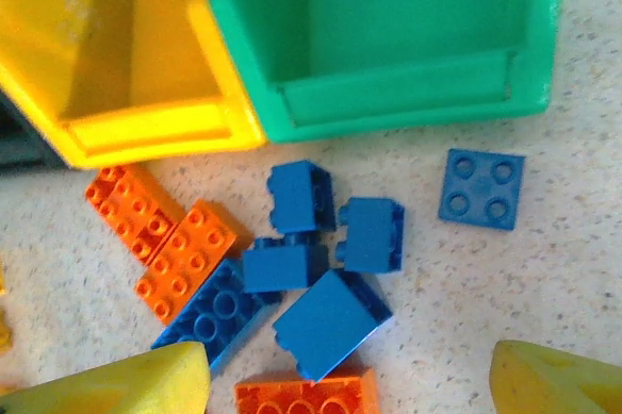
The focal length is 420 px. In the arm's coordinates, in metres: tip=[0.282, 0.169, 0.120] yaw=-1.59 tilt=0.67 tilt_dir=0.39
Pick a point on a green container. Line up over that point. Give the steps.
Green container: pixel (394, 97)
Spot straight below the gripper: (419, 313)
Gap right in the picture ~ -0.001 m
Gap up in the picture ~ 0.090 m
Picture right, in the arm's axes = (cos(yaw), sin(yaw)) = (cos(-1.59), sin(-1.59)) = (-0.019, -1.000)
Picture up, in the arm's axes = (-sin(yaw), cos(yaw)) = (1.000, -0.019)
Move = gap right * picture right + gap up * picture up = -0.001 * (-0.019, -1.000) + 0.090 * (1.000, -0.019) = (0.090, -0.001) m
Target = tip + move = (0.282, 0.169) + (0.090, -0.001) = (0.372, 0.168) m
Length of the move = sqrt(0.090**2 + (-0.001)**2) = 0.090 m
Already lined up (within 0.02 m)? 0.090 >= 0.02, so no
